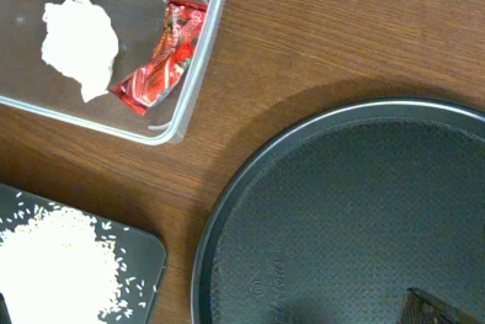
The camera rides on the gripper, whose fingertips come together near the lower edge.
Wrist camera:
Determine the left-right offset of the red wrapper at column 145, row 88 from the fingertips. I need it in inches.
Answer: left by 2.3
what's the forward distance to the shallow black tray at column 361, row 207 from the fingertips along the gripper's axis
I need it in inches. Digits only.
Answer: 9.8
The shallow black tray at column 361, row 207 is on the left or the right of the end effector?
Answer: right
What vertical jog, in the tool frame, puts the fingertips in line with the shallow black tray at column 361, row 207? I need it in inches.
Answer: down by 4.8
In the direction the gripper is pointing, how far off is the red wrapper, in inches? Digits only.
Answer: 11.8
